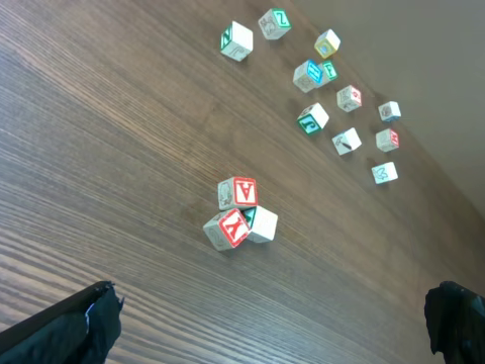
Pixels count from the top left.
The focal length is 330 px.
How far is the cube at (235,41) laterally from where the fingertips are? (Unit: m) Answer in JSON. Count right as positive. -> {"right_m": -0.051}
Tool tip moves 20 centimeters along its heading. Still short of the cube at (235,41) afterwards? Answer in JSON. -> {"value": true}
